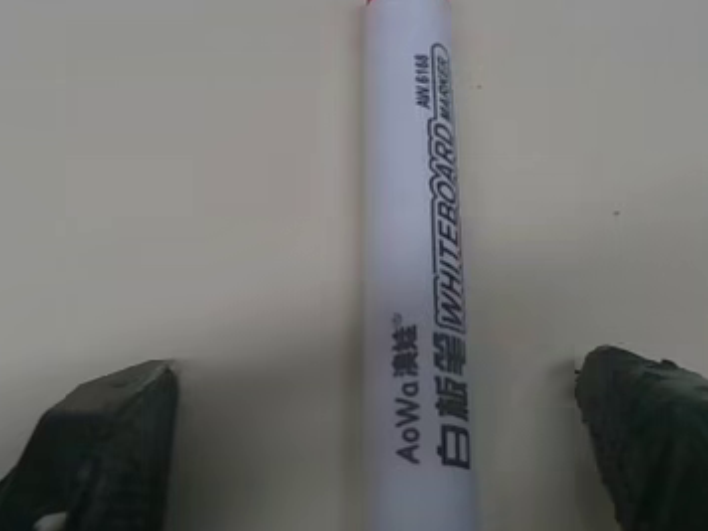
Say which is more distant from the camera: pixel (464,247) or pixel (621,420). Pixel (464,247)
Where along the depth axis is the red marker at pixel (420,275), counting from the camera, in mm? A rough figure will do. 102 millimeters
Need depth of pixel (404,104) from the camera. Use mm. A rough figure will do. 117 millimeters
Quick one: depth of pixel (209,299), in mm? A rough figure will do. 113 millimeters
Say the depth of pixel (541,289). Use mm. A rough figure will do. 118 millimeters
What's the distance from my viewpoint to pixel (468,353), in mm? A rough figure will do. 102 millimeters
